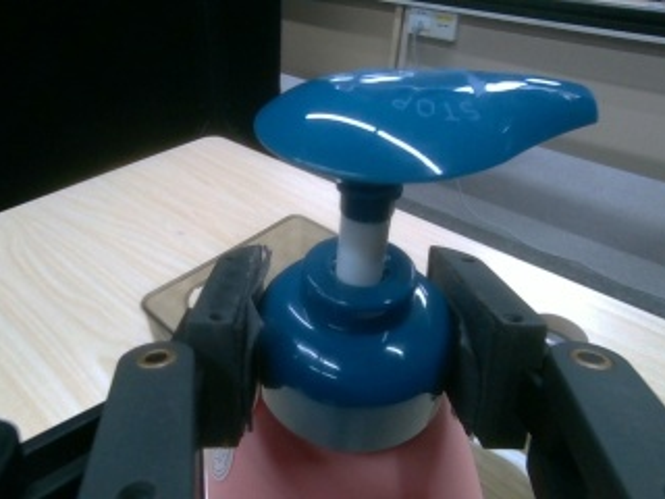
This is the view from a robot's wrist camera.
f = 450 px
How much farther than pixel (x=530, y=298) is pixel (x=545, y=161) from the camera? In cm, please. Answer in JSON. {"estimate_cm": 179.6}
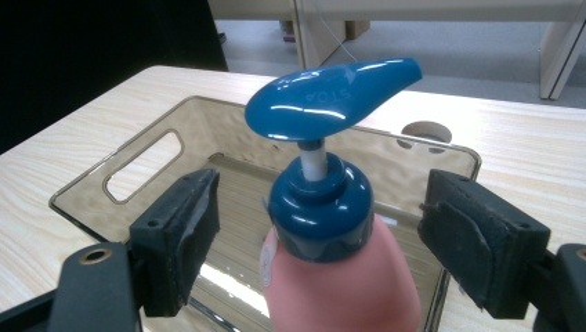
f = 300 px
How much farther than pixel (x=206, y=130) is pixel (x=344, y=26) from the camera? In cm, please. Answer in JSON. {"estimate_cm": 167.6}
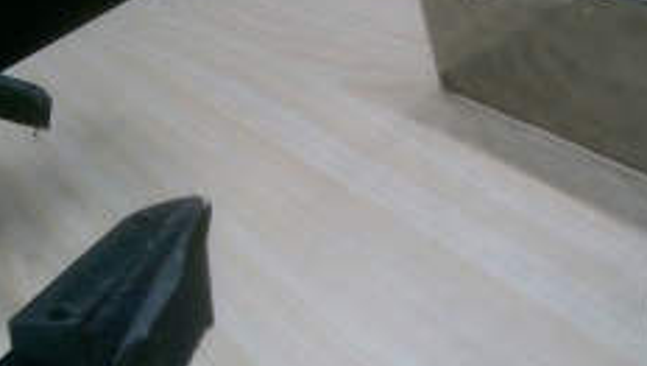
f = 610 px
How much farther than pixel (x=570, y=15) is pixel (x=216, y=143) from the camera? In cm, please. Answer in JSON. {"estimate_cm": 12.9}
